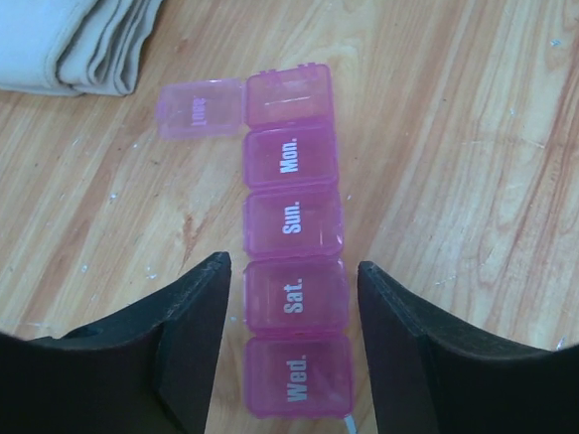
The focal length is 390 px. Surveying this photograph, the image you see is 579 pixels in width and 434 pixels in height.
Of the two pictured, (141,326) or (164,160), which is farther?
(164,160)

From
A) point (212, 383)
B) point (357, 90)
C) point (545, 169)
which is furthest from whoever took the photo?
point (357, 90)

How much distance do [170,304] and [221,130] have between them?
122 millimetres

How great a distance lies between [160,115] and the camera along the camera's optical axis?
0.209 metres

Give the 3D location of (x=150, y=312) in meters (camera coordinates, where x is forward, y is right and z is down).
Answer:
(0.089, -0.032, 0.022)

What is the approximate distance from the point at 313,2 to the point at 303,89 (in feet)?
0.227

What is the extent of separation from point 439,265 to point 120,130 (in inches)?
7.02

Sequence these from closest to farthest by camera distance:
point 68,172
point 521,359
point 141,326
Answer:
point 521,359, point 141,326, point 68,172

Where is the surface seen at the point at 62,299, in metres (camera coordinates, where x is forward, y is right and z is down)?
(0.196, -0.115, 0.042)

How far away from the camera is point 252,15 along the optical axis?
0.701 ft

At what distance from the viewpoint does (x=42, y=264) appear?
0.204 m

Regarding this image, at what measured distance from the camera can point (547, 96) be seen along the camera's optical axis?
0.163m

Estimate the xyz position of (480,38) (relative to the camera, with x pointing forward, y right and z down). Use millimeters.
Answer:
(177, 89, -83)

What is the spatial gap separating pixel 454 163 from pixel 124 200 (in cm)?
16.2

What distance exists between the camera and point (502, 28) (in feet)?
0.578

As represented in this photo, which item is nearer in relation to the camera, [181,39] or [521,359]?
[521,359]

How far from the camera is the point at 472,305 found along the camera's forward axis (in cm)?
14.9

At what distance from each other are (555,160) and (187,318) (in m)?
0.155

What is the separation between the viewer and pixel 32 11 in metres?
0.216

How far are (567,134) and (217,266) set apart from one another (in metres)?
0.150

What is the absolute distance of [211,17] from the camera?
0.724 ft

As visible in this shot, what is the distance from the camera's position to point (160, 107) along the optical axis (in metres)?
0.210

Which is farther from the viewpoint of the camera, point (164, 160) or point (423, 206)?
point (164, 160)
